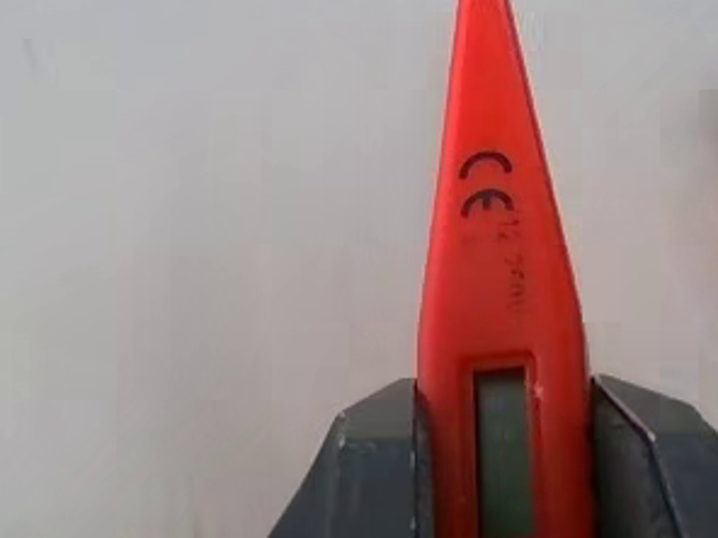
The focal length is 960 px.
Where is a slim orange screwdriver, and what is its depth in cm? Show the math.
Position in the image: (500, 340)
Edge pixels: (418, 395), (587, 390)
Size in pixels = sqrt((587 - 418)^2 + (395 - 390)^2) = 169 px
Physical size: about 1.6 cm
Distance = focal length * physical size / size in pixels = 960 * 1.6 / 169 = 9.1 cm
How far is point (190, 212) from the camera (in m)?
0.148
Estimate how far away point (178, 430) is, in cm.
13.0
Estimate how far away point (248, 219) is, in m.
0.146
